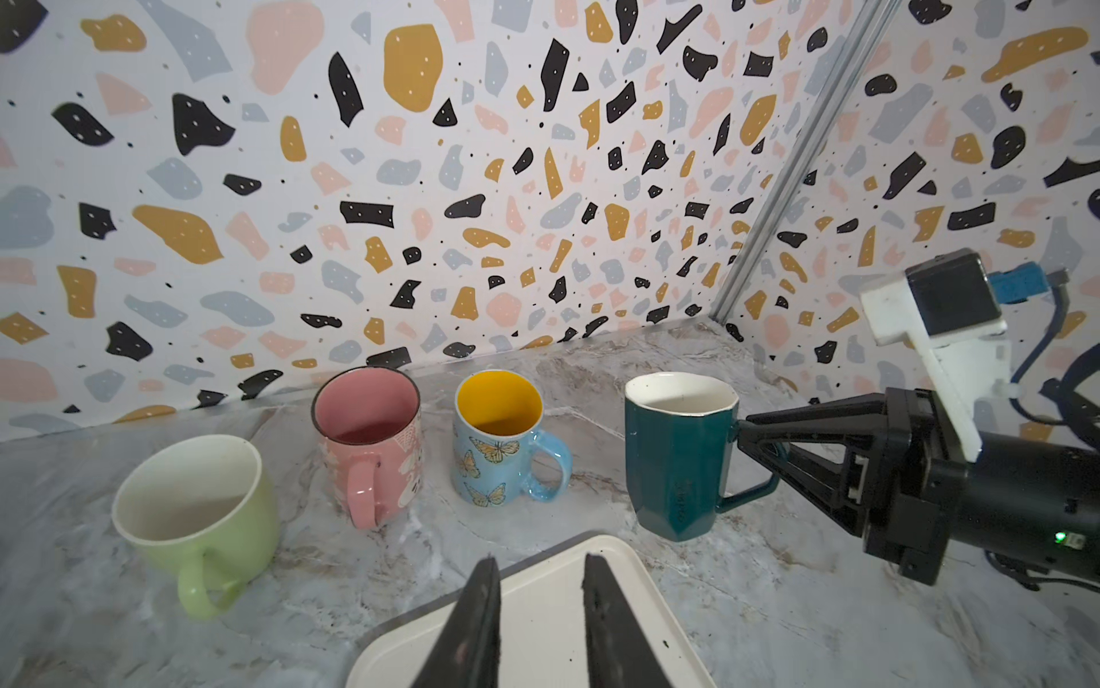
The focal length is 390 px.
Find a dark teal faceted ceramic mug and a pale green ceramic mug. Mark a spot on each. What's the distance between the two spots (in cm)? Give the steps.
Dark teal faceted ceramic mug: at (678, 459), depth: about 27.8 cm
Pale green ceramic mug: at (238, 536), depth: about 27.9 cm
Gap across the image: about 32.1 cm
Depth gap = 27.9 - 27.8 = 0.1 cm
Straight-line distance = sqrt(gap across the image^2 + depth gap^2) = sqrt(32.1^2 + 0.1^2) = 32.1 cm
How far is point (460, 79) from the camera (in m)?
0.38
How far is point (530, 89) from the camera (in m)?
0.42
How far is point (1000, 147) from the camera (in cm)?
48.7
